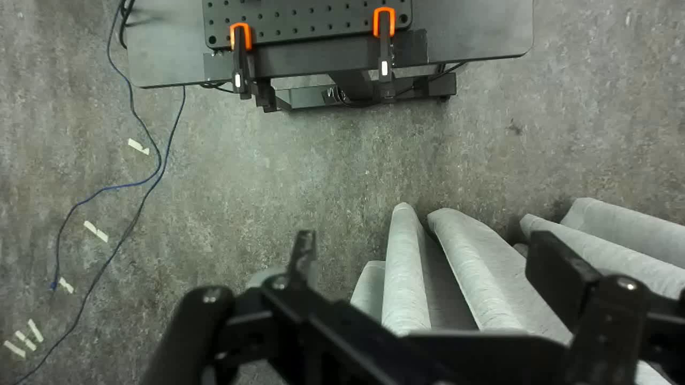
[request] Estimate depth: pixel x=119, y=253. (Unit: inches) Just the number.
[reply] 62.9
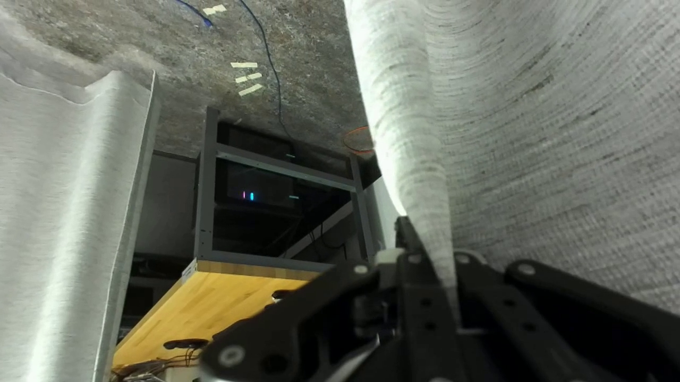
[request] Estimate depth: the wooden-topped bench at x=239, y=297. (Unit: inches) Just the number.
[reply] 71.6
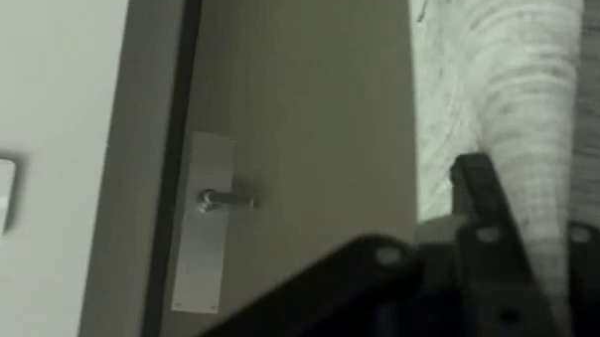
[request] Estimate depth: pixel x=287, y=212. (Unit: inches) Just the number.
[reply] 70.1
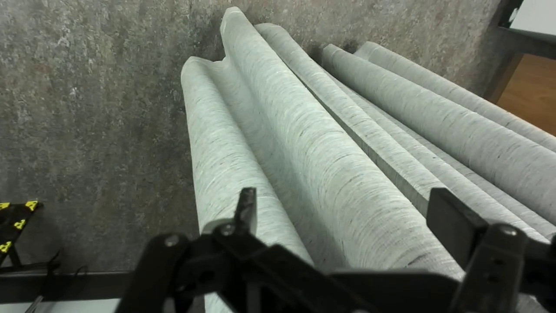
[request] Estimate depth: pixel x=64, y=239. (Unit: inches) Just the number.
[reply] 56.6
